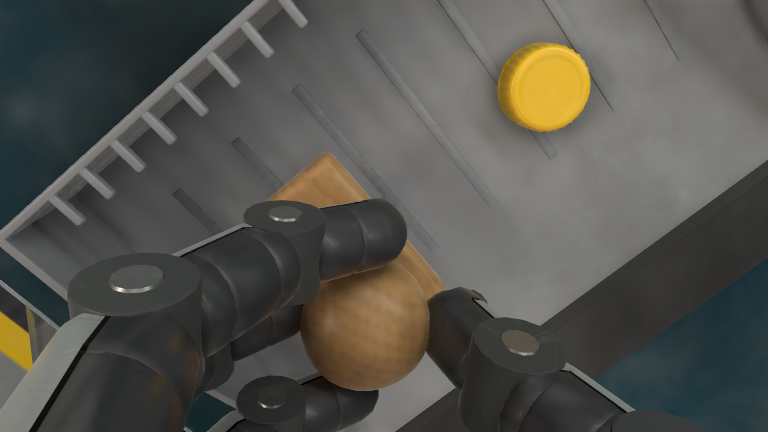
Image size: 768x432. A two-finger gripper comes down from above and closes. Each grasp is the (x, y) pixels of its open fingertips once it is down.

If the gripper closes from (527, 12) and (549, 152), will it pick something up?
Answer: Yes

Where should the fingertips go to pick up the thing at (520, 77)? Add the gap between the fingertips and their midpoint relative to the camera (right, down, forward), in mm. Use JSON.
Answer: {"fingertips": [[518, 154], [562, 13]], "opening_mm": 53, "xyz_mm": [58, -48, 198]}

